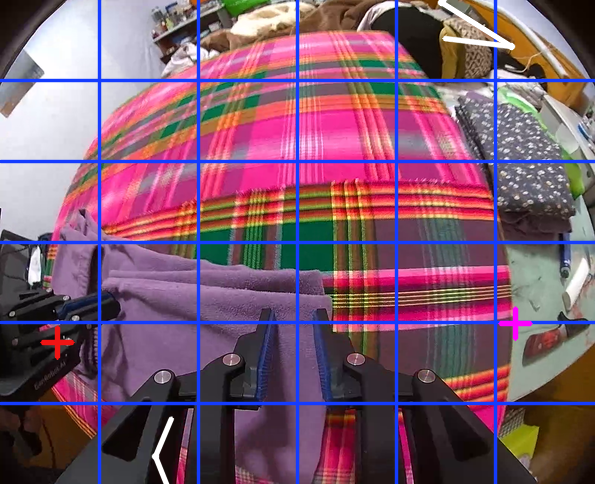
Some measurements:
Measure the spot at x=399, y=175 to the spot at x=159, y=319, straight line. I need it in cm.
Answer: It comes to 21.5 cm.
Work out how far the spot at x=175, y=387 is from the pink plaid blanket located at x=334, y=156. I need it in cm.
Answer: Just about 19.1 cm.
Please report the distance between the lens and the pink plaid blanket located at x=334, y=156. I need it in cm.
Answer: Looks like 18.1 cm.
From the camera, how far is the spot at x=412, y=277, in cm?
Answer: Roughly 13.9 cm from the viewpoint.
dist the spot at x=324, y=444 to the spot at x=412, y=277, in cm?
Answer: approx 13.0 cm
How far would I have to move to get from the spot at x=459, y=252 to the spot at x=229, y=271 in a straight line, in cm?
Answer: I'd say 16.0 cm.
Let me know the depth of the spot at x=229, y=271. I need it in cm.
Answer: Somewhere near 14.2 cm.
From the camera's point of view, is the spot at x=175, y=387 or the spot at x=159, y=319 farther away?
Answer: I'd go with the spot at x=159, y=319.
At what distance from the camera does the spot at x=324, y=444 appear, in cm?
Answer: It's roughly 11.7 cm from the lens.
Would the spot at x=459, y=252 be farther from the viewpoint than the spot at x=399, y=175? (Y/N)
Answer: N
